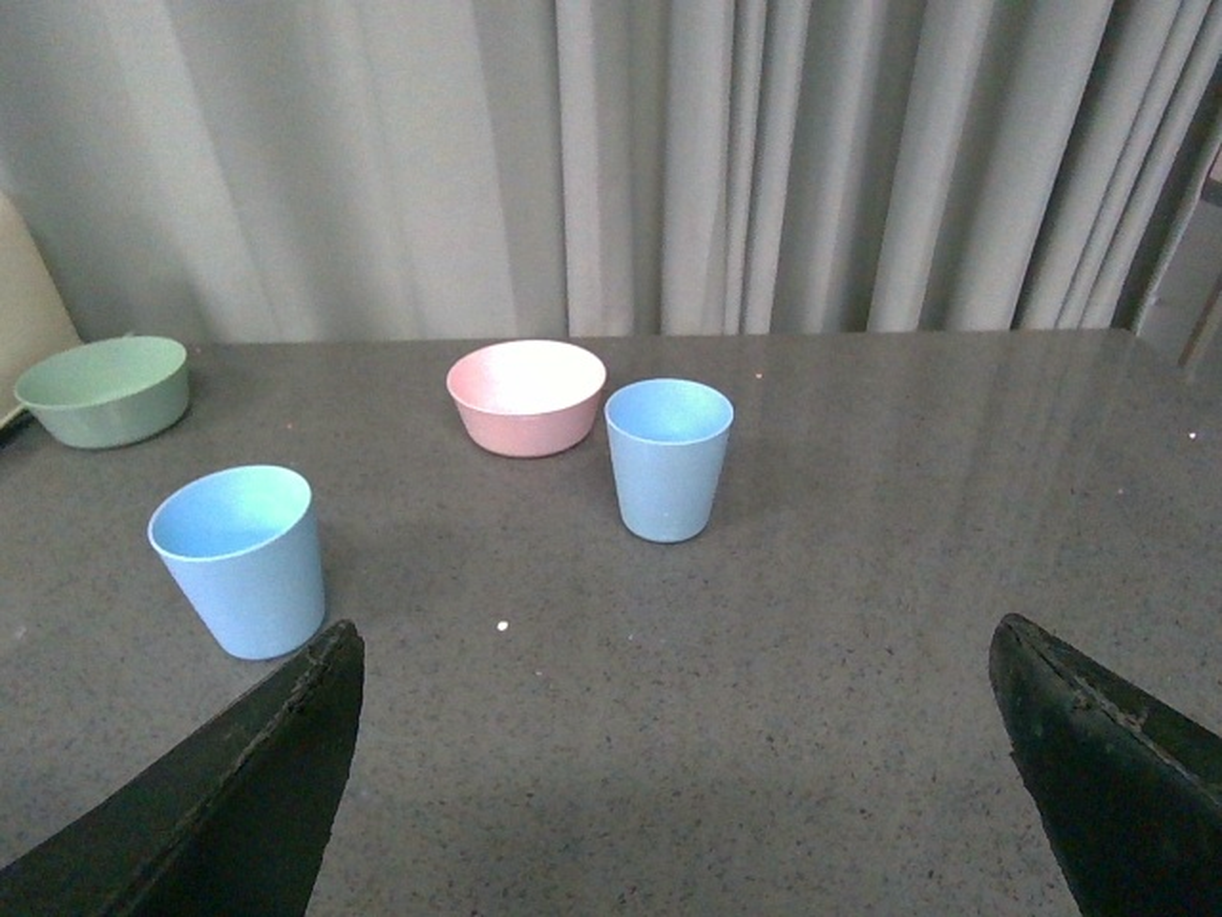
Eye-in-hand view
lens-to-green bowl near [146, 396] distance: 0.57 m.
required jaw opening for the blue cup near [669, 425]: 0.06 m.
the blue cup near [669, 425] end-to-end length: 0.10 m.
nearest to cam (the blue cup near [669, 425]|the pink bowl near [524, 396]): The blue cup.
